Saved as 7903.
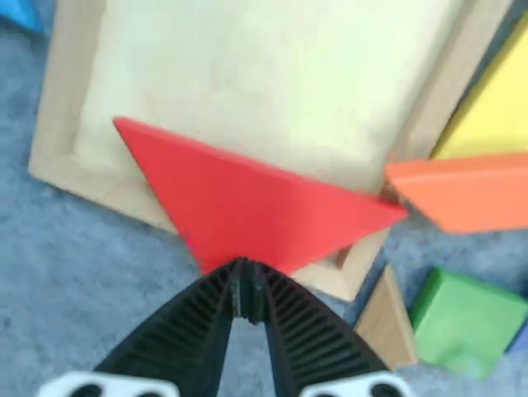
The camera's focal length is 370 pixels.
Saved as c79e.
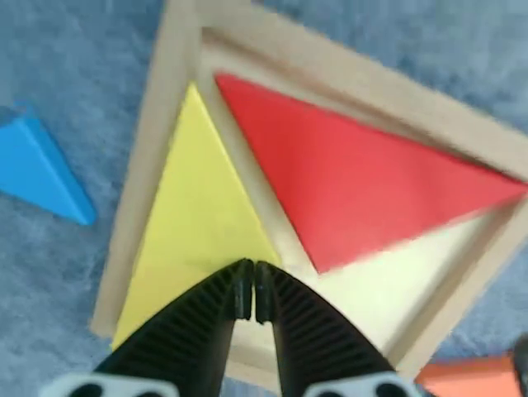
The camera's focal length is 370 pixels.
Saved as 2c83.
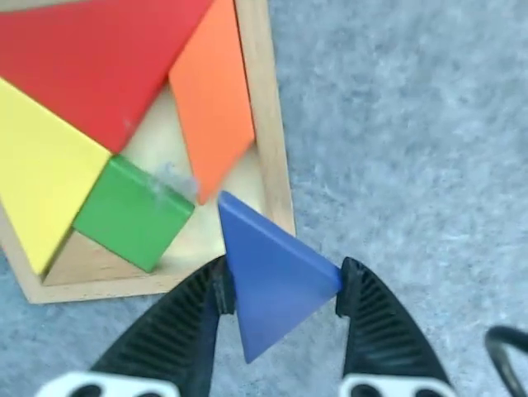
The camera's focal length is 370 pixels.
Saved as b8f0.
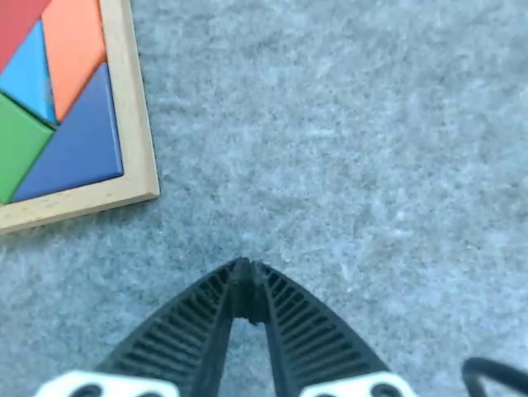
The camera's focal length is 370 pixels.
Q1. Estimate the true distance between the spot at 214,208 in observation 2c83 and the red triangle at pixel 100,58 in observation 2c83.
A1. 0.066 m.

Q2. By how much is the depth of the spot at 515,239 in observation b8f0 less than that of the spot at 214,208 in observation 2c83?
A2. 0.025 m.

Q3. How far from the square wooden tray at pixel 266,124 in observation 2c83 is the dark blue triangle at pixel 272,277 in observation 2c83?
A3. 0.053 m.

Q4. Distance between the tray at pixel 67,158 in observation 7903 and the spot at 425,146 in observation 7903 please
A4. 0.119 m.

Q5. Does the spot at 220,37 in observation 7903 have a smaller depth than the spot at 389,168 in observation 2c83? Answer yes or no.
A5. Yes.

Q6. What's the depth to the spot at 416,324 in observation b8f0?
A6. 0.127 m.

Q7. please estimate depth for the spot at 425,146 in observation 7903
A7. 0.121 m.

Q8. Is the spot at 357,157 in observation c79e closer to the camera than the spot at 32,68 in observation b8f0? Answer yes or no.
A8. Yes.

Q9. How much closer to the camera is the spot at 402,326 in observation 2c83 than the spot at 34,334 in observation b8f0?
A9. 0.053 m.

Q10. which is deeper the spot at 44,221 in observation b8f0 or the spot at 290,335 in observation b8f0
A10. The spot at 44,221 in observation b8f0.

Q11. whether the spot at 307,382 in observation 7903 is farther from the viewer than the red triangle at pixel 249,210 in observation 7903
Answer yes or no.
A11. No.

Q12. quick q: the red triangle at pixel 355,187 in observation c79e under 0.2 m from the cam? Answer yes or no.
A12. Yes.

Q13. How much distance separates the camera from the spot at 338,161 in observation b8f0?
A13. 0.139 m.

